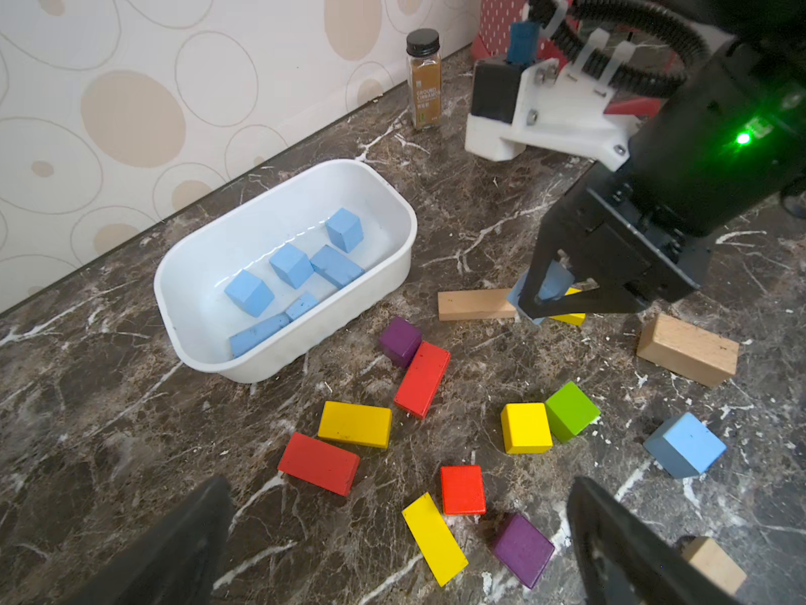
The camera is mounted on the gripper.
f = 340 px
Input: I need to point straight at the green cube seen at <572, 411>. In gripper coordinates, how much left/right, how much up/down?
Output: The alignment correction needed for the green cube seen at <572, 411> in the gripper's frame is 134 mm to the right and 102 mm down.
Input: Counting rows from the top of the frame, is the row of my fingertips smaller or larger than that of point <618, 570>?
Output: The row number is smaller for the fingertips.
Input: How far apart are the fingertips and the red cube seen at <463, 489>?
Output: 172 mm, roughly.
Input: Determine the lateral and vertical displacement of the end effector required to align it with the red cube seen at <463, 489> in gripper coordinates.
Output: To center the red cube seen at <463, 489> on the tool axis, the gripper moves 46 mm to the right and 135 mm down.
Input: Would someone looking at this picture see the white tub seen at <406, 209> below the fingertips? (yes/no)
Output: No.
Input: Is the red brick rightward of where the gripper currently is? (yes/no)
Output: Yes
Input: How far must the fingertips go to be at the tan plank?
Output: Approximately 257 mm.
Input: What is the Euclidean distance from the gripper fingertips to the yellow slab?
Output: approx 186 mm
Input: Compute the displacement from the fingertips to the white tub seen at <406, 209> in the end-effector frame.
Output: The move is 6 mm to the right, 11 mm up and 277 mm forward.
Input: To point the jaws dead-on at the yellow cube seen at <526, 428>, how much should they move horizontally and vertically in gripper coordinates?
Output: To center the yellow cube seen at <526, 428> on the tool axis, the gripper moves 97 mm to the right and 111 mm down.
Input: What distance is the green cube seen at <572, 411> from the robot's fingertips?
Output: 216 mm, roughly.
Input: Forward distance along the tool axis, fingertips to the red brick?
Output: About 177 mm along the axis.
